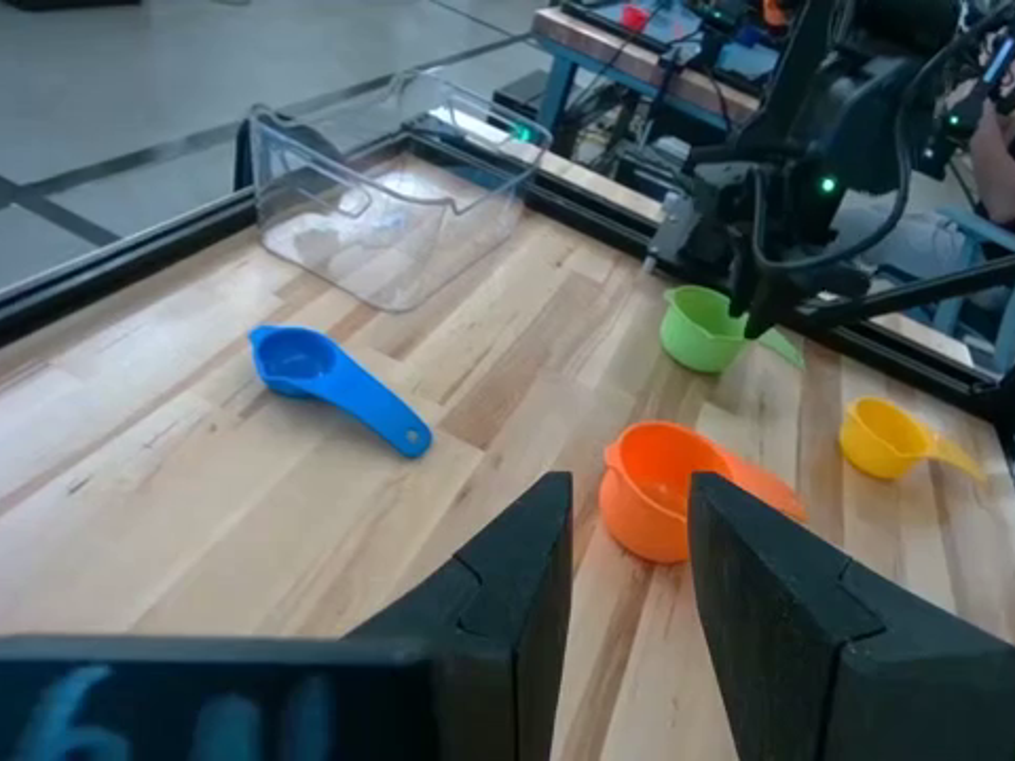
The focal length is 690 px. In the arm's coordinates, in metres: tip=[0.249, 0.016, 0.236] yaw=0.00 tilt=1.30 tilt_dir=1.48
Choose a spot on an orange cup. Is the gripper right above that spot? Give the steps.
Orange cup: at (660, 451)
Where the gripper would land: below the picture
Error right in the picture ≈ 0.111 m
Error up in the picture ≈ 0.267 m
Picture right, in the arm's axes = (cos(yaw), sin(yaw)) = (cos(0.00), sin(0.00)) = (1.000, 0.000)
Picture up, in the arm's axes = (-sin(yaw), cos(yaw)) = (0.000, 1.000)
Move = error right · picture right + error up · picture up = 0.111 · (1.000, 0.000) + 0.267 · (0.000, 1.000) = (0.111, 0.267) m
Target = tip + move = (0.249, 0.016) + (0.111, 0.267) = (0.360, 0.283) m
Length of the move = √(0.111² + 0.267²) = 0.289 m
Lined up (within 0.02 m)? 0.289 ≥ 0.02, so no
